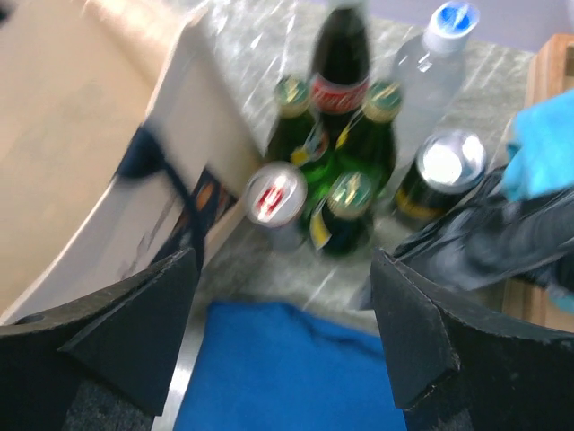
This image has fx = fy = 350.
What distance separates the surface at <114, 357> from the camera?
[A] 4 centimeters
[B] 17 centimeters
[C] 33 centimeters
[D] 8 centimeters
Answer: D
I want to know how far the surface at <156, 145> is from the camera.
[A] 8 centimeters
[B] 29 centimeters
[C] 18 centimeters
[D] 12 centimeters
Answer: C
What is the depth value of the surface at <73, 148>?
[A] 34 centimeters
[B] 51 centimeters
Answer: A
